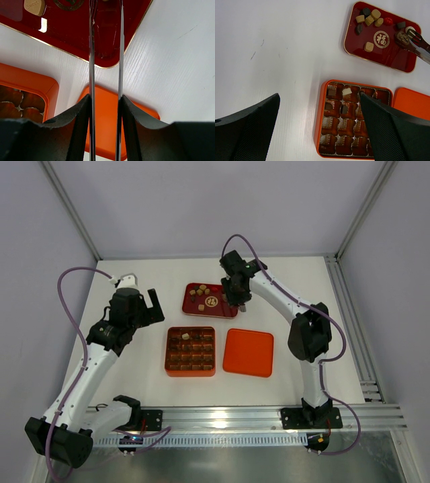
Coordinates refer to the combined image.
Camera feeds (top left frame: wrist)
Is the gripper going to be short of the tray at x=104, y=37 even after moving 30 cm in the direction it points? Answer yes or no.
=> no
